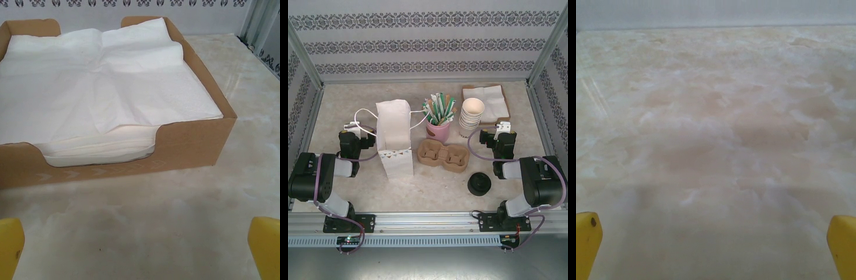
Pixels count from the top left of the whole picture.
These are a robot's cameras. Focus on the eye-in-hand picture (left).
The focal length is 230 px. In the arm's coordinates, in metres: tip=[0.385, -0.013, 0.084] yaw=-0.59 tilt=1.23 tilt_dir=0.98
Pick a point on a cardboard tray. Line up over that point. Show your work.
Cardboard tray: pixel (194, 145)
Going straight down, the gripper lands at: (134, 278)
Offset right in the picture: about 0.048 m
Offset up in the picture: about 0.086 m
Picture right, in the arm's axes = (cos(yaw), sin(yaw)) = (cos(-0.59), sin(-0.59)) = (0.831, -0.556)
Picture up, in the arm's axes = (-sin(yaw), cos(yaw)) = (0.556, 0.831)
Move = offset right * picture right + offset up * picture up = 0.048 * (0.831, -0.556) + 0.086 * (0.556, 0.831) = (0.088, 0.045) m
Target = tip + move = (0.385, -0.013) + (0.088, 0.045) = (0.473, 0.032) m
Length of the move = sqrt(0.088^2 + 0.045^2) = 0.099 m
Lined up already (within 0.02 m)? 0.099 >= 0.02, so no
